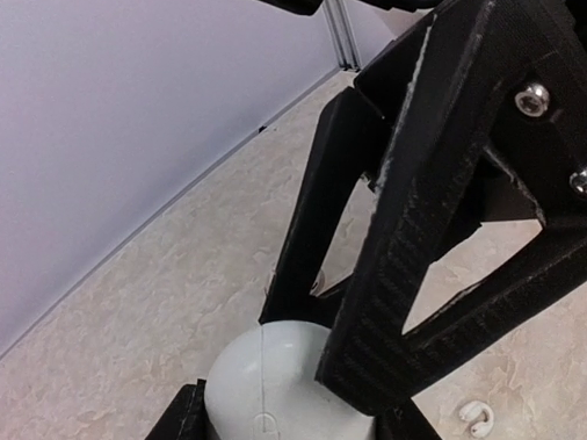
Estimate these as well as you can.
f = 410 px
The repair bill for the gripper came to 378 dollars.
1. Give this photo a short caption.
Black gripper at a rounded white object
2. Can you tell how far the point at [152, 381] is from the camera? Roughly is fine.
Approximately 37 cm.
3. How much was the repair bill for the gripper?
The repair bill was 378 dollars.
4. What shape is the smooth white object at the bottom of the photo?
The part of it in view is rounded, like a dome.
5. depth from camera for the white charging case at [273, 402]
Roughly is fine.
Approximately 8 cm.
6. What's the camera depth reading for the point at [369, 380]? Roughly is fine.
Approximately 7 cm.
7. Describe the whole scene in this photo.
Black gripper fingers reach in from the upper right toward a smooth, rounded white object at the bottom of the photo. The surface below is beige with a mottled, marble-like pattern, and a plain pale panel stands along the left side. A small white item lies on the surface at the lower right.
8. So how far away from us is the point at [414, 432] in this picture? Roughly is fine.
Approximately 7 cm.
